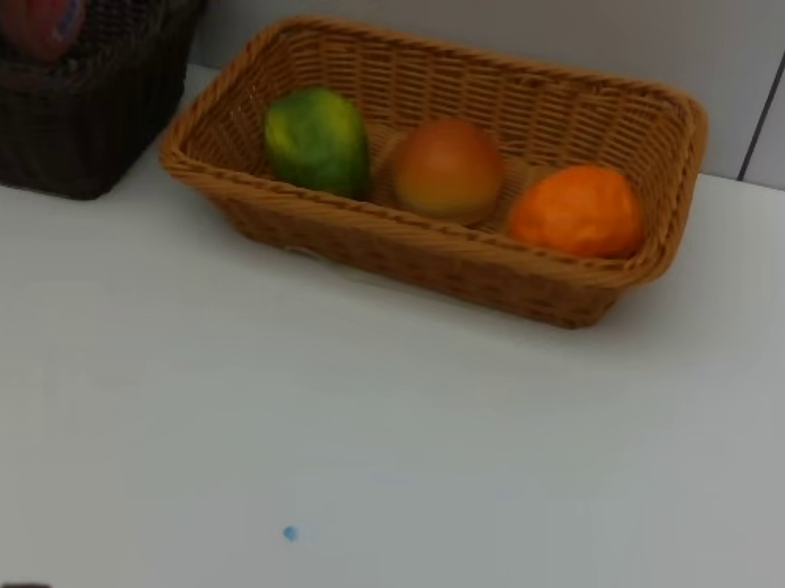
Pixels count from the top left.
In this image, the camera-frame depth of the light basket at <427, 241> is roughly 0.491 m.
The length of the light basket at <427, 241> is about 0.281 m.
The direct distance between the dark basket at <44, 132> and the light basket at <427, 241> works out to 0.226 m.
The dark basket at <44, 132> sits 0.535 m from the camera.
